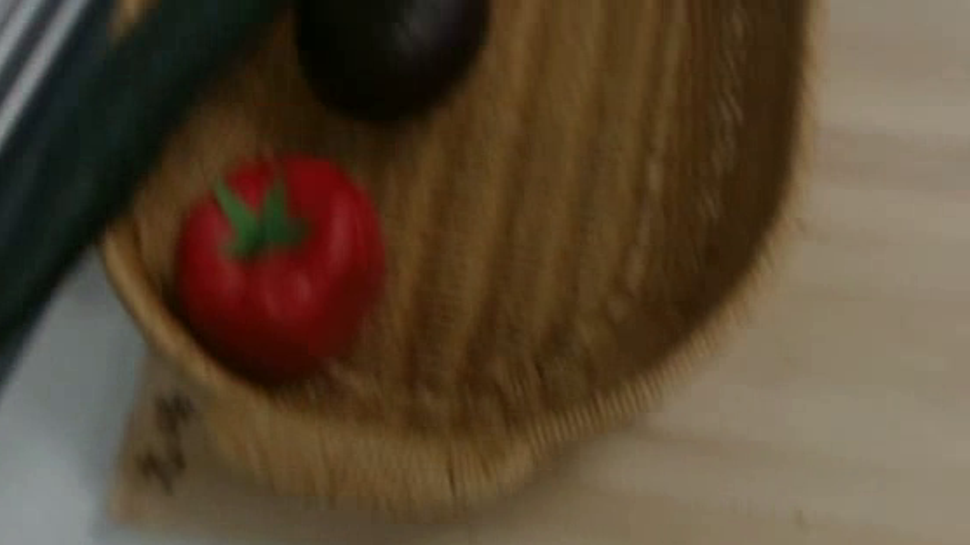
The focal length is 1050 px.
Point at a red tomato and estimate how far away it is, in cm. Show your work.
Position in the image: (281, 263)
Edges: (201, 338), (365, 193)
Size in pixels = √((365 - 201)² + (338 - 193)²) = 219 px
Physical size ≈ 8.3 cm
Depth = focal length · physical size / size in pixels = 1050 · 8.3 / 219 = 39.8 cm
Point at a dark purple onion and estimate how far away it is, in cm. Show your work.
Position in the image: (389, 44)
Edges: (300, 59), (474, 59)
Size in pixels = 474 - 300 = 174 px
Physical size ≈ 7.0 cm
Depth = focal length · physical size / size in pixels = 1050 · 7.0 / 174 = 42.2 cm
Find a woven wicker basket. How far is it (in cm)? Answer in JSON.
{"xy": [620, 256], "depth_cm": 42.8}
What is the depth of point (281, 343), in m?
0.39
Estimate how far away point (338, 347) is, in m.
0.41
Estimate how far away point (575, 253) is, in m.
0.43
